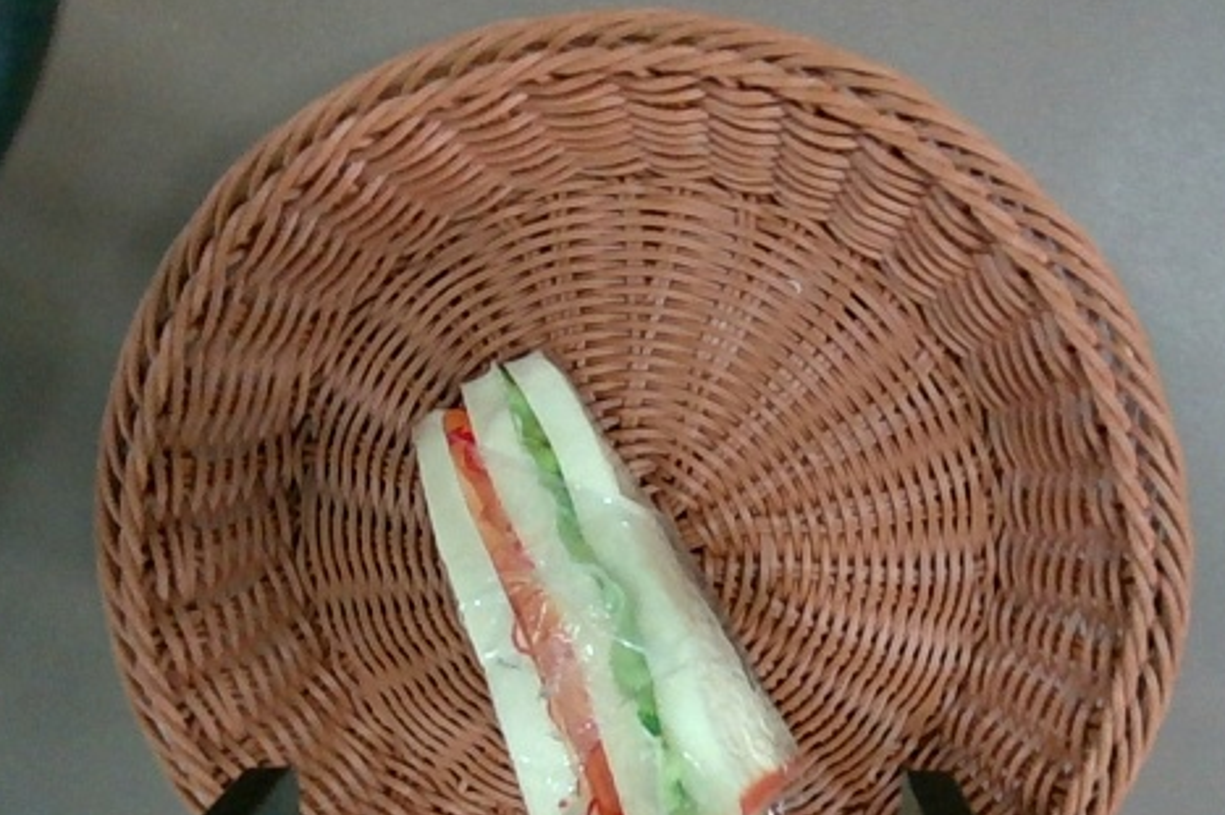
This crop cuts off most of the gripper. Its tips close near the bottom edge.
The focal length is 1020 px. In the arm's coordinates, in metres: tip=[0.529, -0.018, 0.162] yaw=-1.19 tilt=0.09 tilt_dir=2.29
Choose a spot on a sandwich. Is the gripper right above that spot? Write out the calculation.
Sandwich: pixel (651, 748)
Where the gripper would land: (654, 626)
Error right in the picture ≈ 0.002 m
Error up in the picture ≈ -0.019 m
Picture right, in the arm's axes = (cos(yaw), sin(yaw)) = (cos(-1.19), sin(-1.19)) = (0.372, -0.928)
Picture up, in the arm's axes = (-sin(yaw), cos(yaw)) = (0.928, 0.372)
Move = error right × picture right + error up × picture up = 0.002 × (0.372, -0.928) + (-0.019) × (0.928, 0.372) = (-0.017, -0.009) m
Target = tip + move = (0.529, -0.018) + (-0.017, -0.009) = (0.512, -0.027) m
Distance to move = √((-0.017)² + (-0.009)²) = 0.019 m
Lined up (within 0.02 m)? 0.019 < 0.02, so yes
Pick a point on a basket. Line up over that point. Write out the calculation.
Basket: pixel (877, 381)
Where the gripper would land: (654, 626)
Error right in the picture ≈ 0.058 m
Error up in the picture ≈ 0.048 m
Picture right, in the arm's axes = (cos(yaw), sin(yaw)) = (cos(-1.19), sin(-1.19)) = (0.372, -0.928)
Picture up, in the arm's axes = (-sin(yaw), cos(yaw)) = (0.928, 0.372)
Move = error right × picture right + error up × picture up = 0.058 × (0.372, -0.928) + 0.048 × (0.928, 0.372) = (0.066, -0.036) m
Target = tip + move = (0.529, -0.018) + (0.066, -0.036) = (0.595, -0.054) m
Distance to move = √(0.066² + (-0.036)²) = 0.075 m
Already lined up (within 0.02 m)? 0.075 ≥ 0.02, so no
